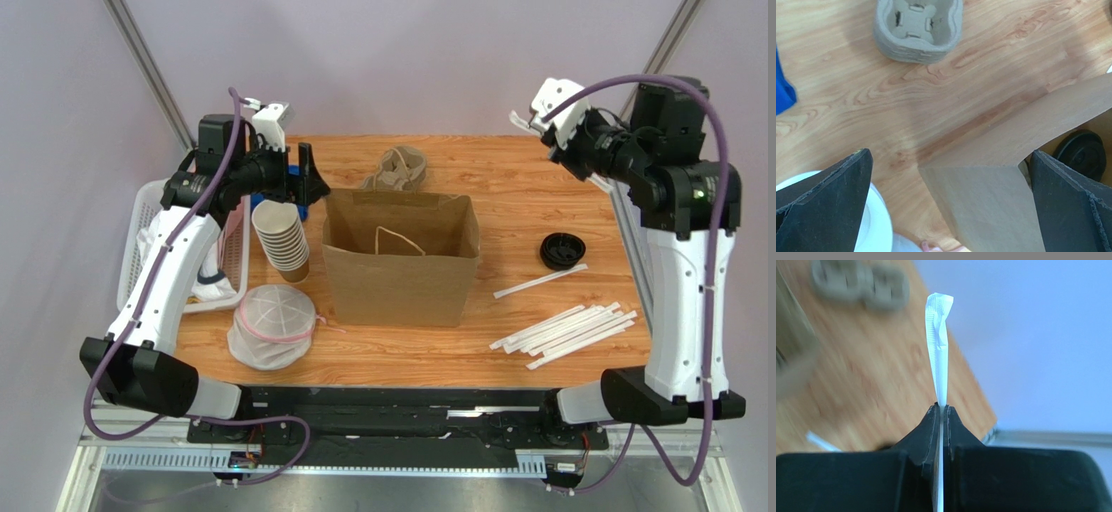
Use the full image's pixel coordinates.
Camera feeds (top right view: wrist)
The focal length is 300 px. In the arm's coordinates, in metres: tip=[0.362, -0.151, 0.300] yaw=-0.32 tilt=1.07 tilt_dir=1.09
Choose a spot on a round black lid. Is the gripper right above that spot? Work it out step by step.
Round black lid: at (1082, 154)
Going straight down, the gripper lands at: (891, 168)
Gap right in the picture ~ 0.219 m
Gap up in the picture ~ 0.019 m
Picture right, in the arm's axes = (cos(yaw), sin(yaw)) = (cos(-0.32), sin(-0.32)) = (0.949, -0.315)
Picture up, in the arm's axes = (-sin(yaw), cos(yaw)) = (0.315, 0.949)
Move = gap right * picture right + gap up * picture up = 0.219 * (0.949, -0.315) + 0.019 * (0.315, 0.949) = (0.214, -0.051) m
Goal = tip + move = (0.362, -0.151) + (0.214, -0.051) = (0.576, -0.202) m
Length of the move = sqrt(0.214**2 + (-0.051)**2) = 0.220 m
Lined up (within 0.02 m)? 0.220 >= 0.02, so no
